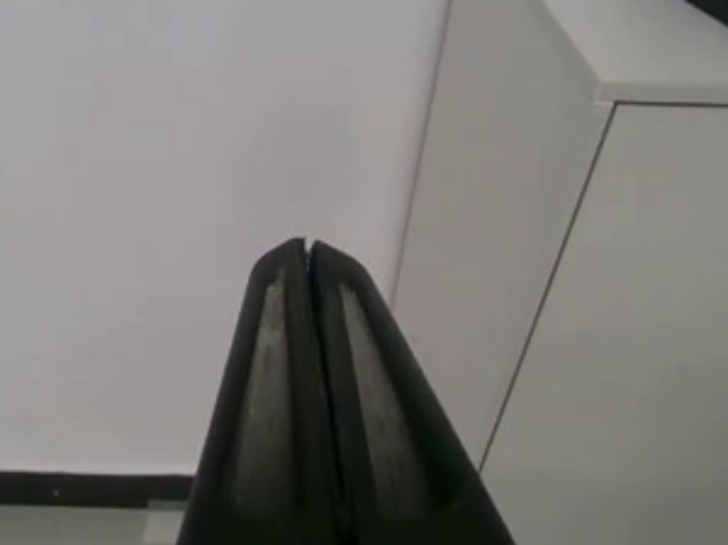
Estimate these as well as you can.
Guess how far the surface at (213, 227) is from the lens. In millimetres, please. I'd say 715 millimetres.
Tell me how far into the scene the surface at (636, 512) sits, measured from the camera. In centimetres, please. 57.3 centimetres or so.
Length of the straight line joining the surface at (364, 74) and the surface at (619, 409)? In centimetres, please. About 31.4 centimetres apart.
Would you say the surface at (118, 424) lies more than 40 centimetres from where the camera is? Yes
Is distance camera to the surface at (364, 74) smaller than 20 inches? No
